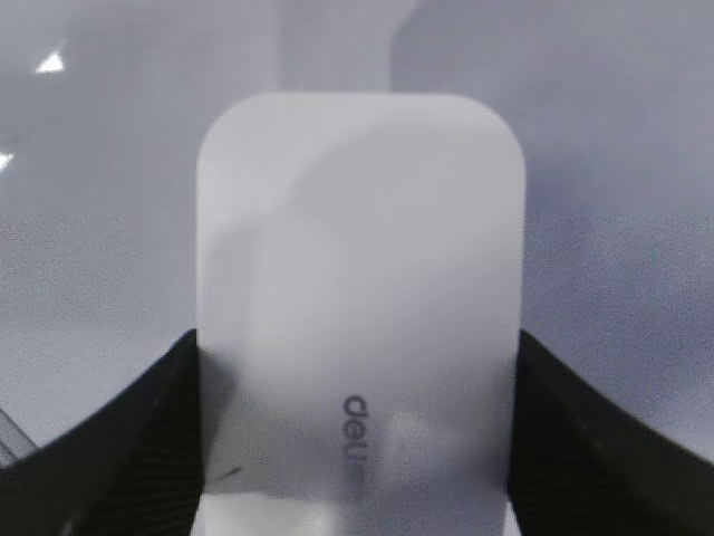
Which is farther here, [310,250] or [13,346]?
[13,346]

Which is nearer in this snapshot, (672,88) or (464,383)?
(464,383)

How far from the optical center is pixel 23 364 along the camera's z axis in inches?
8.55

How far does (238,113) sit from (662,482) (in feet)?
0.286

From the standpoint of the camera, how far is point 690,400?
7.38 inches

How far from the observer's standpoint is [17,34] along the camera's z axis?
0.631ft

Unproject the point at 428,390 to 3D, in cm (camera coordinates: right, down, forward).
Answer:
(1.3, 2.7, 10.3)

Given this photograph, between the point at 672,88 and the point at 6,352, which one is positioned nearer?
the point at 672,88

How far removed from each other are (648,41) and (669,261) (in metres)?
0.069

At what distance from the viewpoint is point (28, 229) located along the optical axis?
0.205 metres

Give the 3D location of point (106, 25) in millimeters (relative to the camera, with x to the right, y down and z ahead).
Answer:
(-86, -76, 188)

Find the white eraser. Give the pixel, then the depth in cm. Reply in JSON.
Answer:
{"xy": [359, 303], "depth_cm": 10.2}

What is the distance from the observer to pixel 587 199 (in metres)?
0.179

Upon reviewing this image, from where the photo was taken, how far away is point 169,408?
8.9 centimetres

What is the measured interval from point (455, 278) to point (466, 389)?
0.021 m

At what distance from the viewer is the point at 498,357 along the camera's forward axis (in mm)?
103

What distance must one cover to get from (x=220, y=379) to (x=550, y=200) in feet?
0.407

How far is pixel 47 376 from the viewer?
0.217 m
